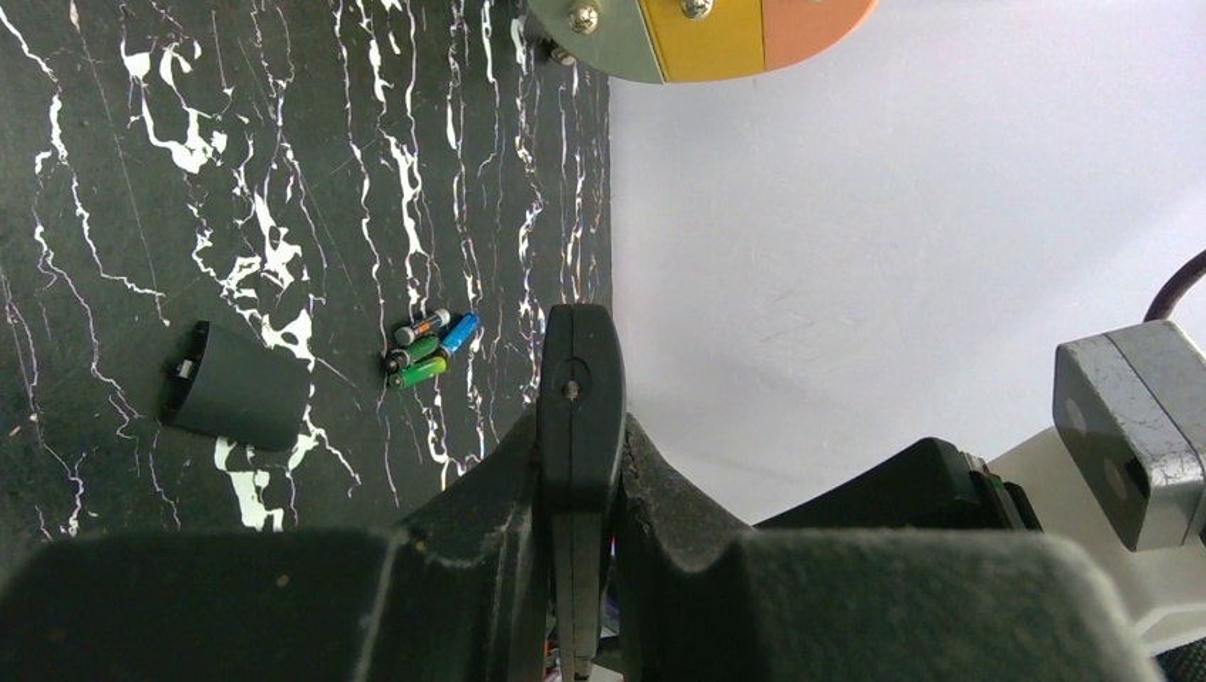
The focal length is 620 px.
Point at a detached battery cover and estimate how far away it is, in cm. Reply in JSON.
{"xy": [236, 394], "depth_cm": 23.1}
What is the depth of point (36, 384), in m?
0.173
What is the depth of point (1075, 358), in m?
0.146
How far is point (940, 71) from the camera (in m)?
0.632
